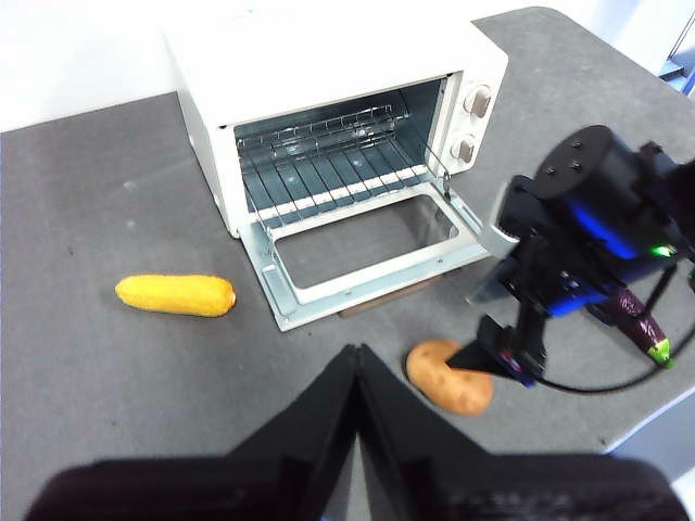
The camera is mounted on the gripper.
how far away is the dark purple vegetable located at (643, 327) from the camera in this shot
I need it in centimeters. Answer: Somewhere near 57.0cm.
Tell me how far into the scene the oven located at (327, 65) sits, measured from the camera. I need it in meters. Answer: 0.532m.
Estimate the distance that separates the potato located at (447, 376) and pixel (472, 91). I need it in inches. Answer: Around 13.1in.
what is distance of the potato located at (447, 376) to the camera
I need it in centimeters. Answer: It's 51.0cm away.
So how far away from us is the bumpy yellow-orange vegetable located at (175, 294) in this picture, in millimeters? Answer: It's 546mm away.
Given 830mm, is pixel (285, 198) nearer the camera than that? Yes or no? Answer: Yes
